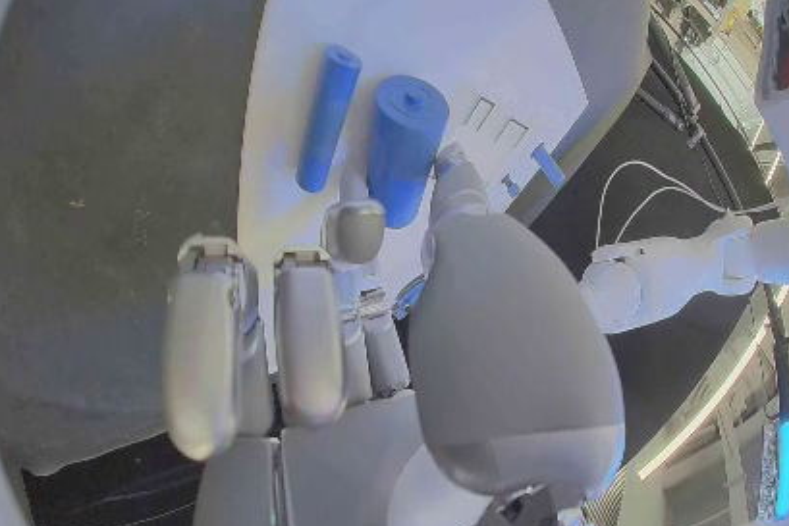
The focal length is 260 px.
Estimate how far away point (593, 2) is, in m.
0.15
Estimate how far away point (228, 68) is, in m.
0.07
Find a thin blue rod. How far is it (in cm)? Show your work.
Location: (326, 118)
Edge pixels: (310, 192), (344, 50)
Span in pixels = √((344 − 310)² + (192 − 50)²) = 146 px
True span ≈ 5.0 cm
Distance = focal length × true span ÷ span in pixels = 260 × 5.0 ÷ 146 = 8.9 cm
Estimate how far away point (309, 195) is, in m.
0.13
